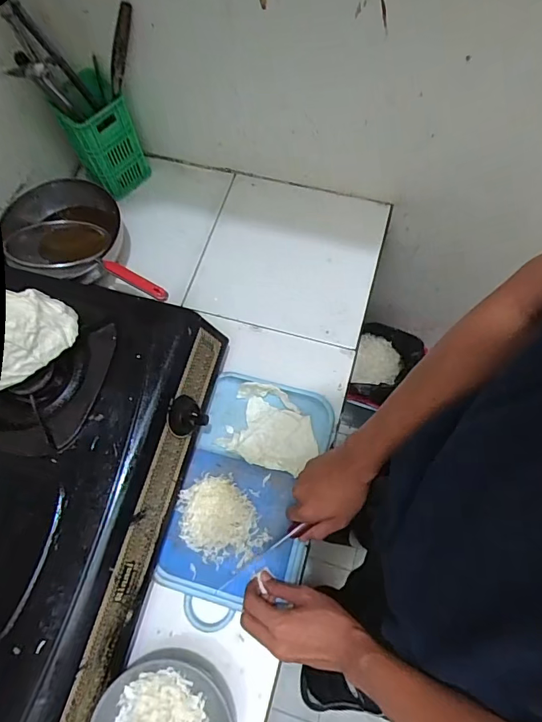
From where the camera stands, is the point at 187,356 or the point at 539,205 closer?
the point at 187,356

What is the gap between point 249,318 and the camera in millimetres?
734

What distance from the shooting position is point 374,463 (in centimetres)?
50.5

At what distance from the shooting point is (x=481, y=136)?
692 millimetres

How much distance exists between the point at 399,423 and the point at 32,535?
1.413ft

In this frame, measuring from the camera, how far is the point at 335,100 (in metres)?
0.663

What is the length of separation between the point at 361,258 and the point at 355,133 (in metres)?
0.195

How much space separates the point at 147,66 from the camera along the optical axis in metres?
0.693

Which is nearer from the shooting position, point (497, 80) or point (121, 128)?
point (497, 80)

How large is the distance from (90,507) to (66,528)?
34 mm

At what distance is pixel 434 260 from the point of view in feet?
3.248

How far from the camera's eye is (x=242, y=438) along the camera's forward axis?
2.142 feet

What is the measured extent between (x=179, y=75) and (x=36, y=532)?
2.222 feet

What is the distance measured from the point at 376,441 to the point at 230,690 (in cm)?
36.9

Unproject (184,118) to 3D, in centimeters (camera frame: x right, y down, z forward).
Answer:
(-14.8, -41.6, 77.1)

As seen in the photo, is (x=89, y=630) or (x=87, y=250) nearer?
(x=89, y=630)

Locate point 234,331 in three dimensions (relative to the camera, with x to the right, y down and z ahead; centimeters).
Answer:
(-5.8, -4.7, 72.3)

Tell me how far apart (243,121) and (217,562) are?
69.0 cm

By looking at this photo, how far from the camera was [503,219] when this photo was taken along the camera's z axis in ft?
2.693

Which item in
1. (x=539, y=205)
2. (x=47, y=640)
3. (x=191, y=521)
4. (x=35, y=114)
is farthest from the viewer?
(x=539, y=205)

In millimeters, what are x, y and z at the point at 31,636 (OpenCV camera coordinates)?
(-254, 293, 479)

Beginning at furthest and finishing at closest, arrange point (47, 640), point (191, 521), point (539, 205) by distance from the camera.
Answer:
1. point (539, 205)
2. point (191, 521)
3. point (47, 640)

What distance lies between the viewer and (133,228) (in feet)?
2.698
